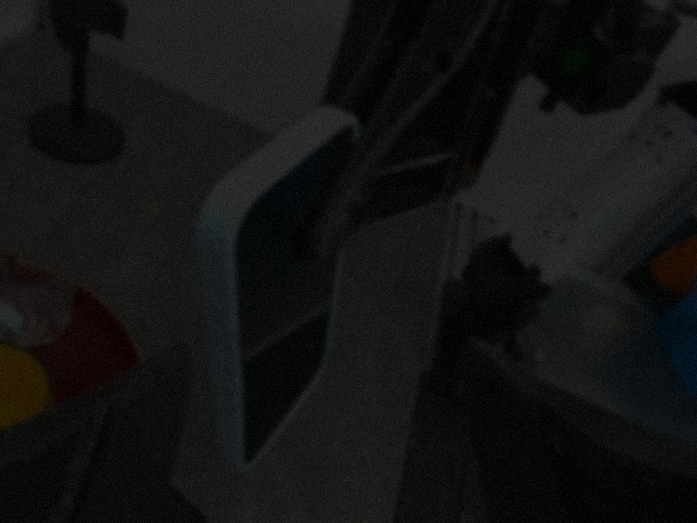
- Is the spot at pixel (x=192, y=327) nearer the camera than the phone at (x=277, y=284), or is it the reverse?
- Of the spot at pixel (x=192, y=327) and the phone at (x=277, y=284), the camera is closer to the phone at (x=277, y=284).
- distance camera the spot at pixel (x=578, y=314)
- The camera depth at the spot at pixel (x=578, y=314) is 795 millimeters.
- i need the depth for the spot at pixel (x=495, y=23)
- The distance from the camera to the spot at pixel (x=495, y=23) is 189 millimeters.
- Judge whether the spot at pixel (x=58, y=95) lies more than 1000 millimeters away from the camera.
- no
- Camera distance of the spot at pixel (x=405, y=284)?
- In this image, the depth of the spot at pixel (x=405, y=284) is roughly 696 millimeters.
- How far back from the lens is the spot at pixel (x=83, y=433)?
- As far as I can tell, the spot at pixel (x=83, y=433) is 82 millimeters from the camera.
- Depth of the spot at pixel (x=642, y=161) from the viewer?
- The spot at pixel (x=642, y=161) appears at a camera distance of 494 millimeters.
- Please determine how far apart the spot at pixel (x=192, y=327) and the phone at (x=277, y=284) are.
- Measured point to point, the spot at pixel (x=192, y=327) and the phone at (x=277, y=284) are 380 millimeters apart.
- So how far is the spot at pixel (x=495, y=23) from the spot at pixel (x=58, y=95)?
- Straight-line distance, the spot at pixel (x=495, y=23) to the spot at pixel (x=58, y=95): 701 millimeters.
